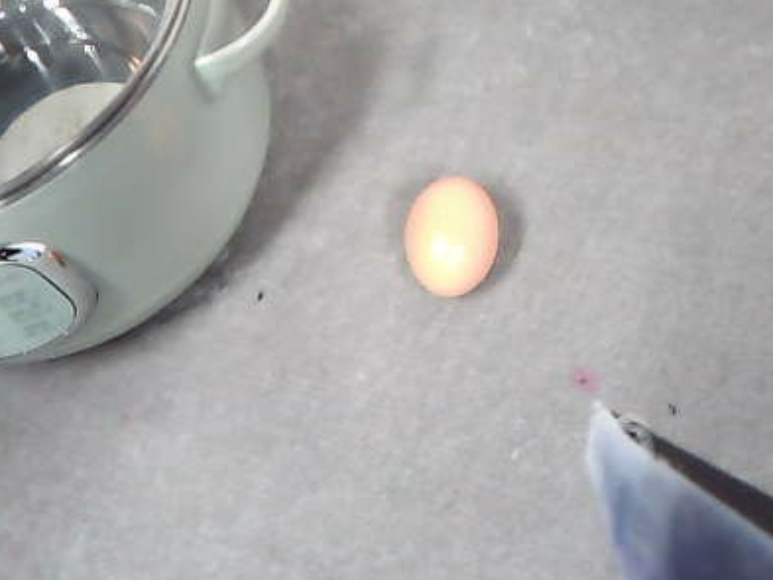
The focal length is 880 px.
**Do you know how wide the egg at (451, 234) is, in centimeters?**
4.3 centimeters wide.

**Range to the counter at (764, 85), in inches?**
It's about 17.0 inches away.

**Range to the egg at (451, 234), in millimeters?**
The depth is 393 millimeters.

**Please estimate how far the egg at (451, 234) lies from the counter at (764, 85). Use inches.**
roughly 7.0 inches

